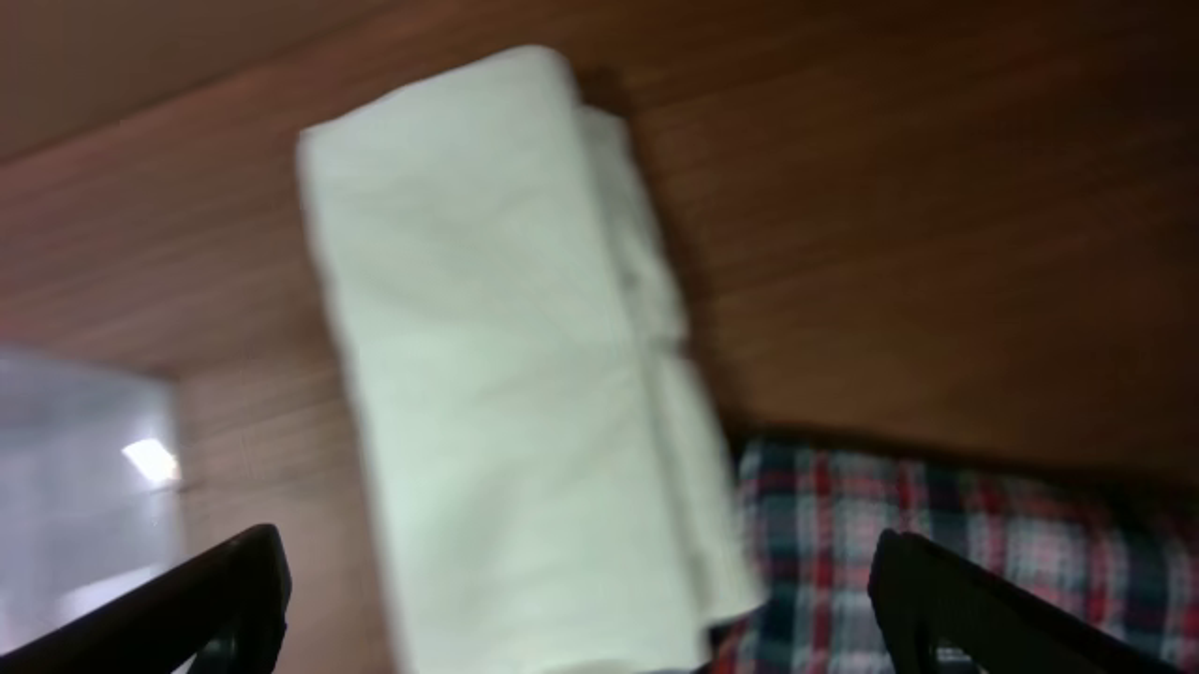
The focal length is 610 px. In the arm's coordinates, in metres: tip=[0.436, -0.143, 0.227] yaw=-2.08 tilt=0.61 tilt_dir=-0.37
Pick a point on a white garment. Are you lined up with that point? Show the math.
White garment: pixel (564, 564)
Spot straight below the gripper: (638, 481)
Error right in the image ~ -0.035 m
Error up in the image ~ -0.038 m
Image right, in the arm's axes = (cos(yaw), sin(yaw)) = (cos(-2.08), sin(-2.08)) = (-0.487, -0.873)
Image up, in the arm's axes = (-sin(yaw), cos(yaw)) = (0.873, -0.487)
Move = error right * image right + error up * image up = -0.035 * (-0.487, -0.873) + (-0.038) * (0.873, -0.487) = (-0.016, 0.049) m
Target = tip + move = (0.436, -0.143) + (-0.016, 0.049) = (0.420, -0.094) m
Distance to move = sqrt((-0.016)**2 + 0.049**2) = 0.052 m
Lined up (within 0.02 m)? 0.052 >= 0.02, so no
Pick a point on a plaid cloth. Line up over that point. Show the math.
Plaid cloth: pixel (1096, 551)
Spot straight below the gripper: (638, 481)
Error right in the image ~ 0.200 m
Error up in the image ~ -0.028 m
Image right, in the arm's axes = (cos(yaw), sin(yaw)) = (cos(-2.08), sin(-2.08)) = (-0.487, -0.873)
Image up, in the arm's axes = (-sin(yaw), cos(yaw)) = (0.873, -0.487)
Move = error right * image right + error up * image up = 0.200 * (-0.487, -0.873) + (-0.028) * (0.873, -0.487) = (-0.122, -0.161) m
Target = tip + move = (0.436, -0.143) + (-0.122, -0.161) = (0.314, -0.304) m
Distance to move = sqrt((-0.122)**2 + (-0.161)**2) = 0.202 m
Lined up to begin with (within 0.02 m)? 0.202 >= 0.02, so no
